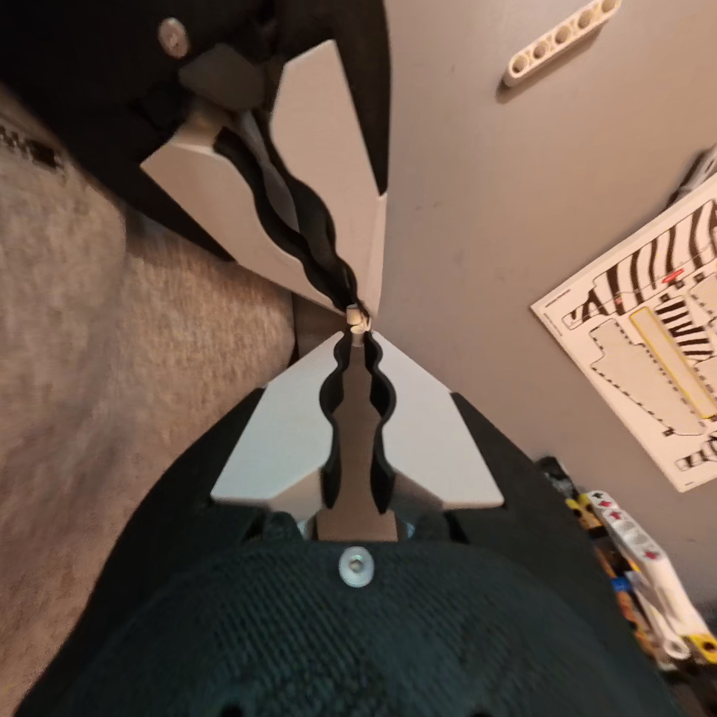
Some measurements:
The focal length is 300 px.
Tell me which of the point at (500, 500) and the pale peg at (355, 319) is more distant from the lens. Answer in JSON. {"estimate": "pale peg at (355, 319)"}
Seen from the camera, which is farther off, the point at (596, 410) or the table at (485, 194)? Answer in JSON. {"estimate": "point at (596, 410)"}
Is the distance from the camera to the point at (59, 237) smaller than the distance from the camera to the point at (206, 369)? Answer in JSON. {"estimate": true}
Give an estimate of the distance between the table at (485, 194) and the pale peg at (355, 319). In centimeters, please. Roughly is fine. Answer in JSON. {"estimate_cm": 8}
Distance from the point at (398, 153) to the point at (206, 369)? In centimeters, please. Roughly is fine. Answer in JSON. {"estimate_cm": 14}
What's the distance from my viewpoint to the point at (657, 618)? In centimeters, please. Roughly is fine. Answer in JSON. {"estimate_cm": 12}
